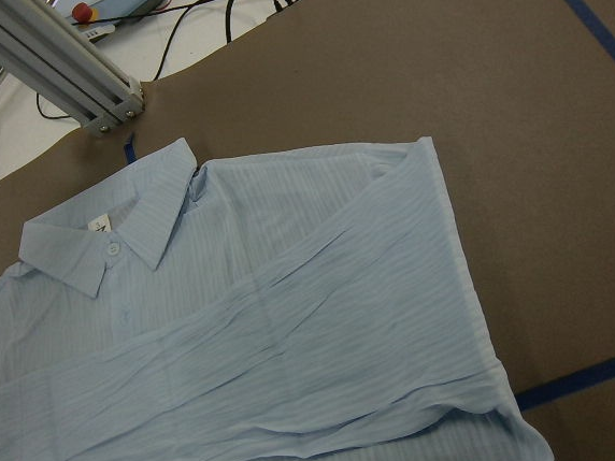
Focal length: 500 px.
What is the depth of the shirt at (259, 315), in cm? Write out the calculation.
Real span ~ 24.0 cm
Opposite edges: (259, 156), (259, 456)
Span in pixels = 456 - 156 = 300 px
Distance from the camera = focal length * real span / span in pixels = 500 * 24.0 / 300 = 40.0 cm
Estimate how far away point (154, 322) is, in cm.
41.5
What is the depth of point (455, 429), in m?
0.297
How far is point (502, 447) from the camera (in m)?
0.282
